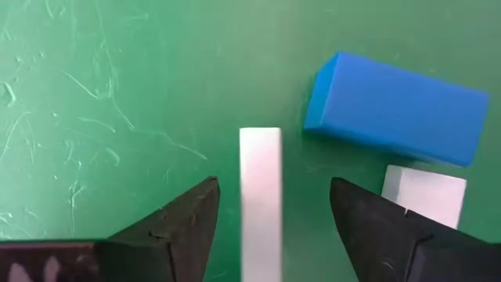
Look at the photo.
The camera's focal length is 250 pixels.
[request] How much left-right adjustment before the fingers are lined up with the pale mint block at 260,205? Answer in centimetres.
[reply] left: 0.7
[request] In the end effector frame, what up/down move lines me up with the blue block at 395,106? Answer in centimetres.
[reply] up: 3.8
[request] Lateral shift needed to align the end effector with the blue block at 395,106? Answer in centimetres.
[reply] right: 3.9
